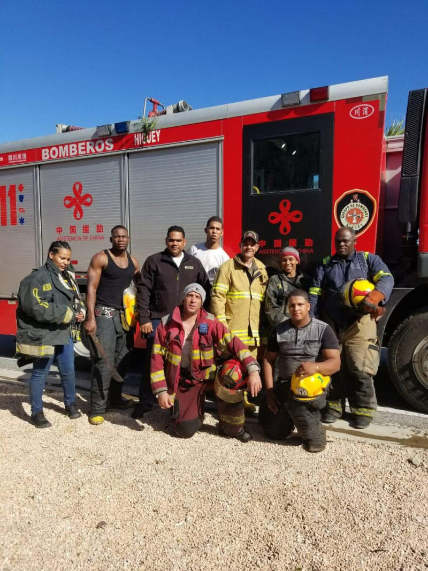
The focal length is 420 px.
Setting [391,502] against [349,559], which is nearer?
[349,559]

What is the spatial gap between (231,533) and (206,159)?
351 cm

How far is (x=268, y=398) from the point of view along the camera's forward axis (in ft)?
11.3

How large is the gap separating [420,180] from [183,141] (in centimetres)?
241

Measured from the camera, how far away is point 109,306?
13.1 ft

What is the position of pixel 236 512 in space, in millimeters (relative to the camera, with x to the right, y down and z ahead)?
(127, 1300, 2420)

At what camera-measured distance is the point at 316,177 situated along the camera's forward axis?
3.99 m

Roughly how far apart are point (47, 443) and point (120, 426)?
0.61 meters

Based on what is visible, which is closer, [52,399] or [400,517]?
[400,517]

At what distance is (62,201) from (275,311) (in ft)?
10.8

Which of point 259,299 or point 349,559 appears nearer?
point 349,559

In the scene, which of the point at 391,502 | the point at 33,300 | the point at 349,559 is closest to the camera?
the point at 349,559

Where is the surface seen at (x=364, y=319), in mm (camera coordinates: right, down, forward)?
(1273, 289, 3578)

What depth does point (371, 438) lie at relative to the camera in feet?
11.1

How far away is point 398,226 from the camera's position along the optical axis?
3.77 metres

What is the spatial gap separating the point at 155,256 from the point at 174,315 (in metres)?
0.68

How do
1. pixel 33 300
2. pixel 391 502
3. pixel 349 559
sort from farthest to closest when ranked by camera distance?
pixel 33 300 > pixel 391 502 > pixel 349 559

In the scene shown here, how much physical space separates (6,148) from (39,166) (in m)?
0.68

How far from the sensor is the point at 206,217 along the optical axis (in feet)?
14.9

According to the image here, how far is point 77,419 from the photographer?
3.89m

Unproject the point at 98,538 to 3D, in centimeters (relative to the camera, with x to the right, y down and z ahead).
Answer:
(-61, 132, 221)

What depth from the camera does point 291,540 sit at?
85.9 inches

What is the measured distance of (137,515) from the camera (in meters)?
2.41
